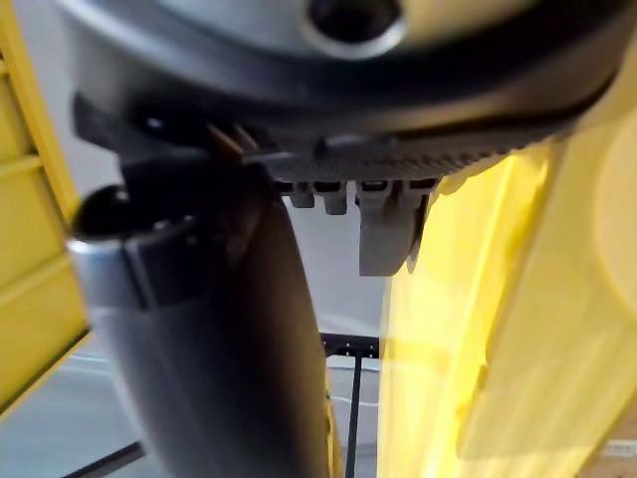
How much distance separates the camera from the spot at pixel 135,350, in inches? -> 2.5 inches
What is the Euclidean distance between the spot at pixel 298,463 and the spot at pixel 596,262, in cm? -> 8.3 centimetres
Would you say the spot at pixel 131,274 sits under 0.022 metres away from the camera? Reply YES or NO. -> NO
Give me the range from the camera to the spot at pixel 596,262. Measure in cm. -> 6.9 centimetres
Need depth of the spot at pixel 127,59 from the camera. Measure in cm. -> 4.7 centimetres
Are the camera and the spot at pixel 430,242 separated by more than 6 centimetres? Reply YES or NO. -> YES
